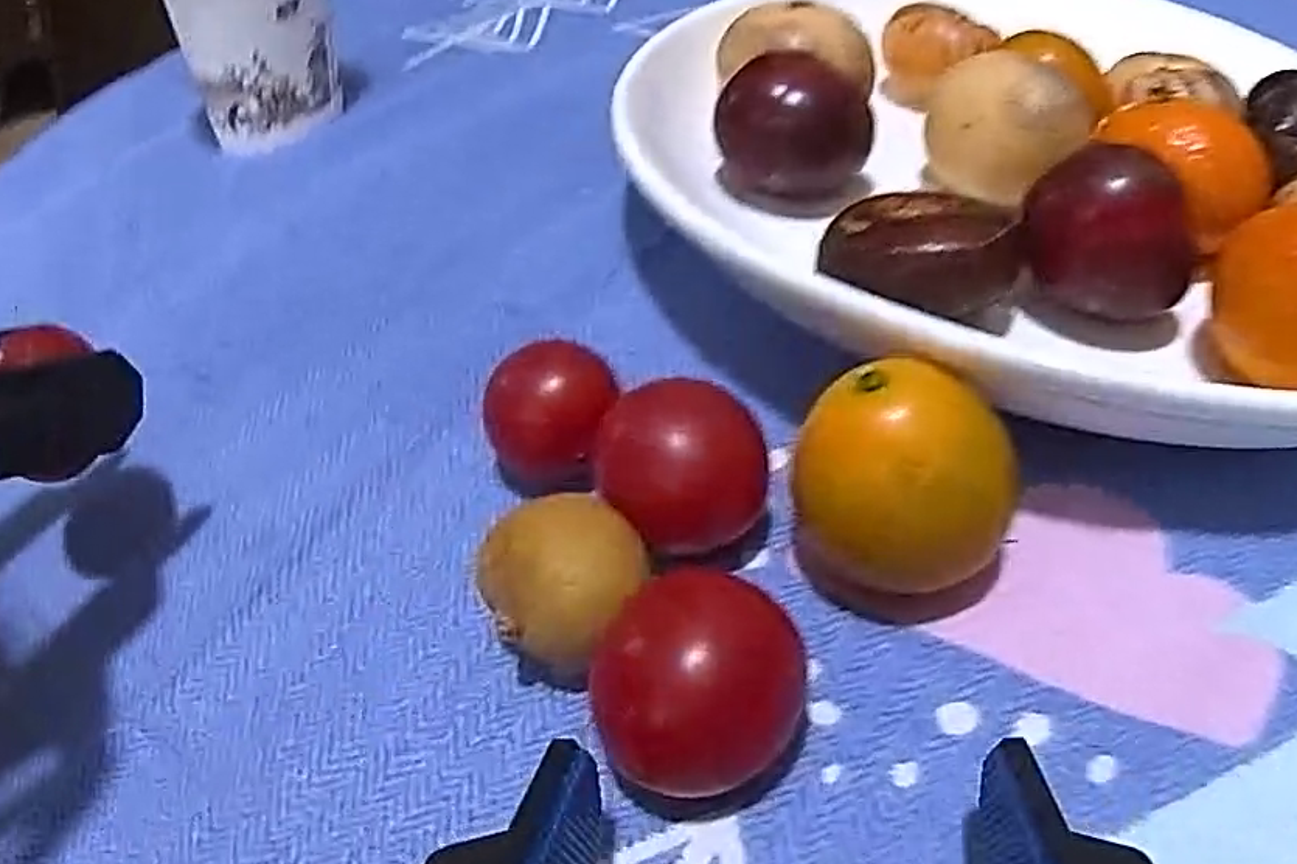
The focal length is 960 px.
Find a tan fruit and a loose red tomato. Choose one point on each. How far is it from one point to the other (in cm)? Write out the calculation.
Tan fruit: at (564, 574), depth ≈ 14.1 cm
Loose red tomato: at (696, 682), depth ≈ 12.6 cm
Difference in the image plane ≈ 2.5 cm
Depth difference = 14.1 − 12.6 = 1.5 cm
Straight-line distance = √(difference in the image plane² + depth difference²) = √(2.5² + 1.5²) = 2.9 cm
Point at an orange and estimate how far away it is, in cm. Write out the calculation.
Position in the image: (906, 473)
Edges: (866, 594), (941, 367)
Size in pixels = √((941 − 866)² + (594 − 367)²) = 239 px
Actual size ≈ 3.8 cm
Distance = focal length × actual size ÷ size in pixels = 960 × 3.8 ÷ 239 = 15.3 cm
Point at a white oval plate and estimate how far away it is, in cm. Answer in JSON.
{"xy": [1100, 395], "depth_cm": 15.1}
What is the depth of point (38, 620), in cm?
15.5
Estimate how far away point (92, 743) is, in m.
0.138
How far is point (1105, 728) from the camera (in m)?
0.147
